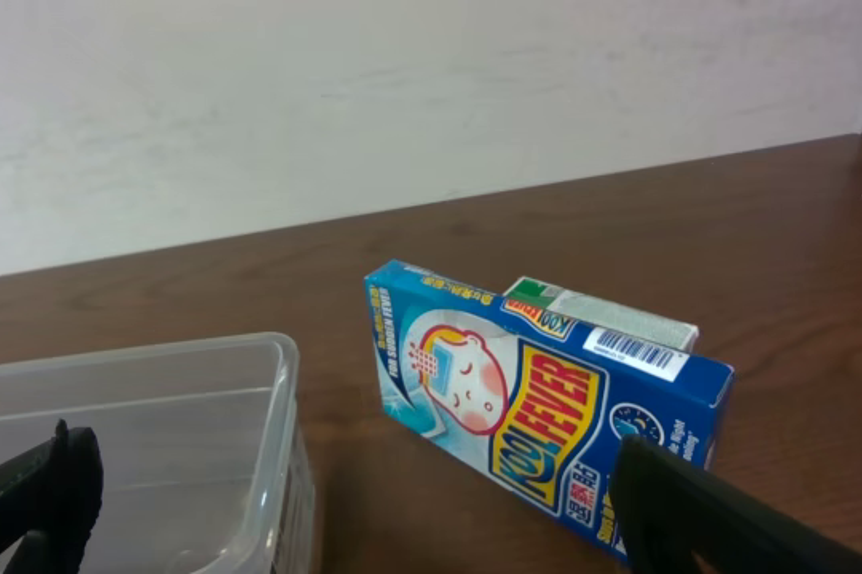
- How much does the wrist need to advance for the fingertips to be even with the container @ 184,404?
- ~15.1 centimeters
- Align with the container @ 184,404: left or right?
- left
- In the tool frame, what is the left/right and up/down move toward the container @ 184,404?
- left: 9.1 centimeters / down: 10.1 centimeters
